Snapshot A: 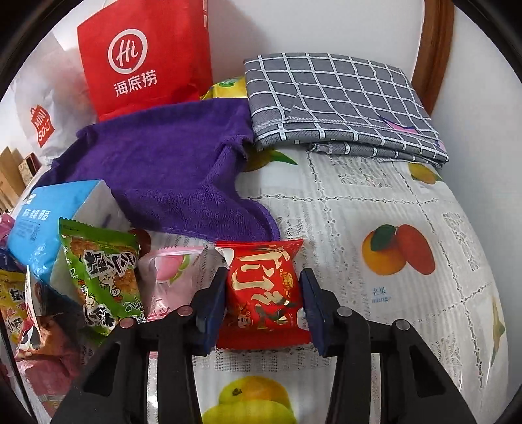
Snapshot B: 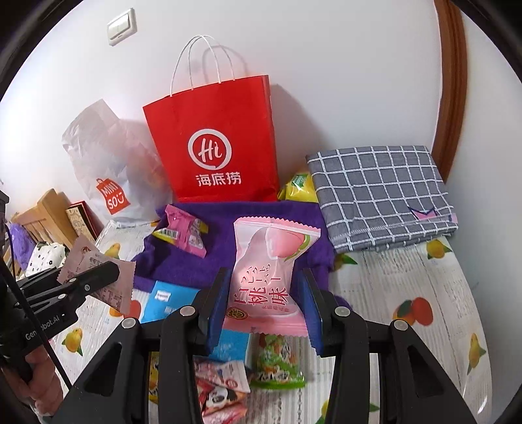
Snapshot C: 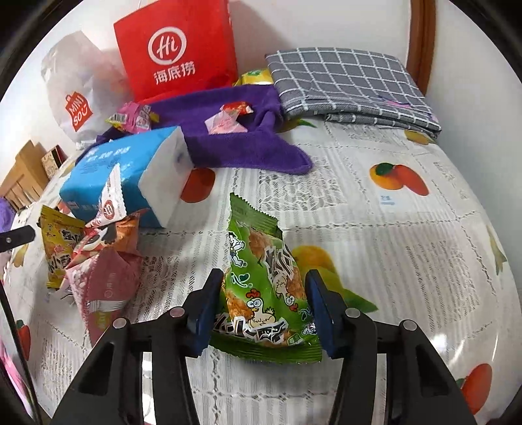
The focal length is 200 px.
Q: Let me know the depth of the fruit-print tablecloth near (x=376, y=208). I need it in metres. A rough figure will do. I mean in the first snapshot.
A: 0.17 m
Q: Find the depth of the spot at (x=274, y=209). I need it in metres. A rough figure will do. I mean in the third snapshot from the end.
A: 0.16 m
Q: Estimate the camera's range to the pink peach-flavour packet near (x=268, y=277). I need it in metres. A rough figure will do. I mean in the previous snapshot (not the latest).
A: 0.11 m
